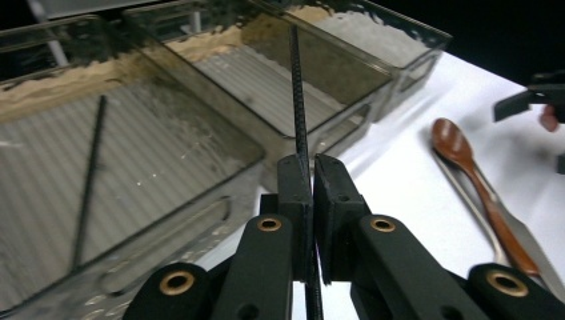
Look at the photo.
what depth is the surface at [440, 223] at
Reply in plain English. The depth of the surface at [440, 223] is 10.6 inches.
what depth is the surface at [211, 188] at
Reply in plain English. The depth of the surface at [211, 188] is 6.7 inches.
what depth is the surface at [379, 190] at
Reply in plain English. The depth of the surface at [379, 190] is 11.3 inches.
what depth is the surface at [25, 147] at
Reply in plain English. The depth of the surface at [25, 147] is 10.4 inches.
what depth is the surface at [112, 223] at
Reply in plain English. The depth of the surface at [112, 223] is 8.9 inches.
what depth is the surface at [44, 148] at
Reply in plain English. The depth of the surface at [44, 148] is 10.5 inches.
